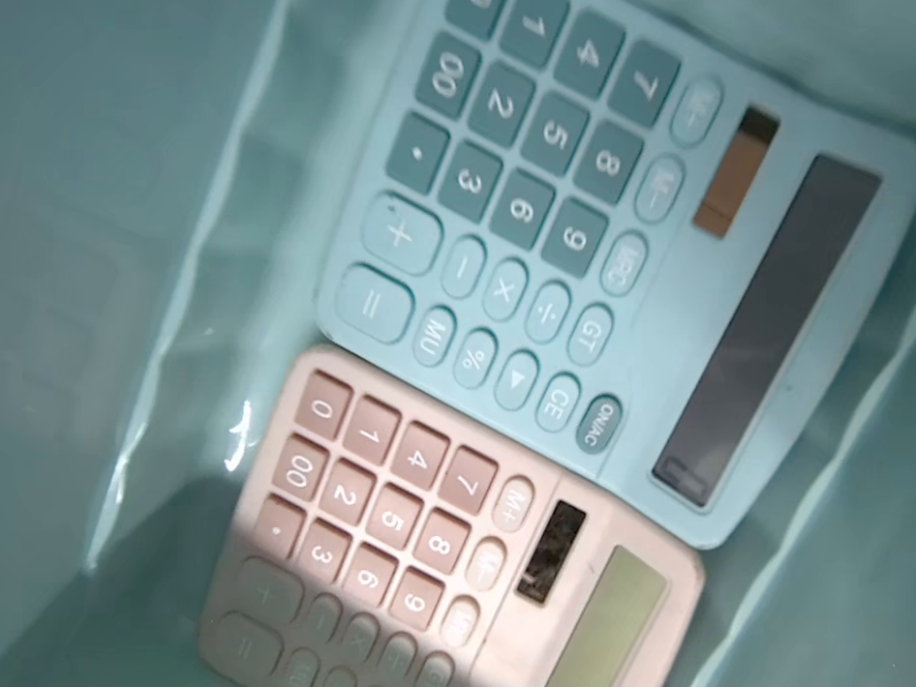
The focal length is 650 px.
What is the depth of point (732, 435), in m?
0.192
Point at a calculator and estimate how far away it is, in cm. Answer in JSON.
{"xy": [622, 228], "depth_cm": 18.6}
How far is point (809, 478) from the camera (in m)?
0.189
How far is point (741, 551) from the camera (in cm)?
19.8
